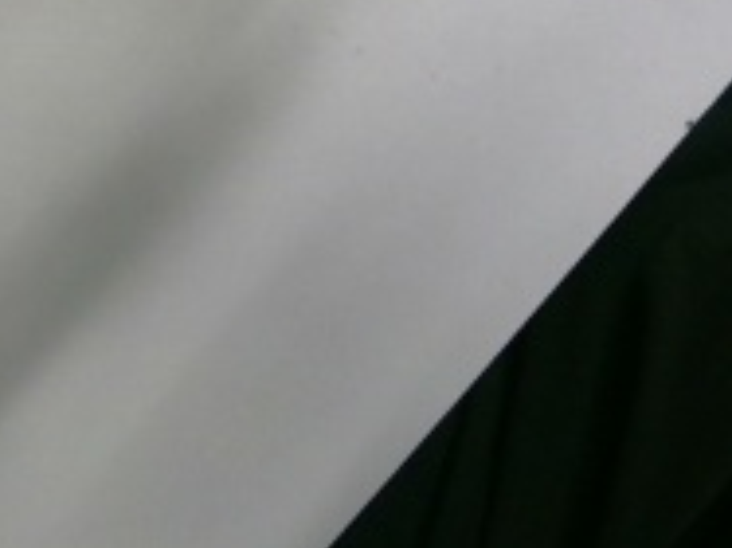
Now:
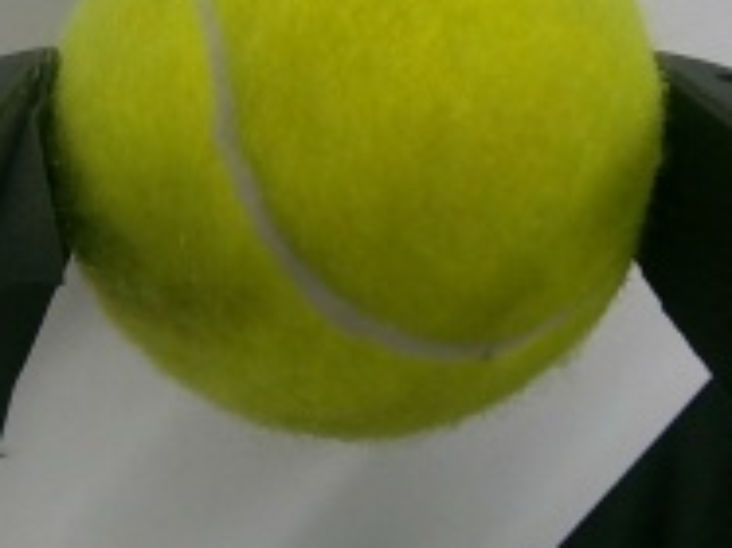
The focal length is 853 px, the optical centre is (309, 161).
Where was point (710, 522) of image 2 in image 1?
[688, 359]
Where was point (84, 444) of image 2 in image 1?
out of view
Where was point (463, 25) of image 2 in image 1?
out of view
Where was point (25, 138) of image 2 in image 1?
on the gripper
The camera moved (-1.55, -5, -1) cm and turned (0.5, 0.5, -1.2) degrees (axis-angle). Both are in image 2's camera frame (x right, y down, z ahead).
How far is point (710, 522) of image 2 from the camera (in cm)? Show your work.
In image 1: (688, 359)
Lens distortion: small
Corrected for the turn = (688, 359) rotated by (-0.5, -0.5, 1.2) degrees = (676, 374)
Parallax in y = 374 - 522 = -148 px
Pixels from centre = 374 - 161 = 213 px
Depth = (focal length × move down - pixels from centre × move ahead) / parallax = (853 × (-5) - 213 × (-1)) / (-148) = (-4265 - (-213)) / (-148) = -4052 / (-148) = 27.4 cm
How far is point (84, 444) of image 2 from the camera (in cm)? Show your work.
In image 1: out of view, so can't triangulate
Estimated depth ≈ 16.1 cm
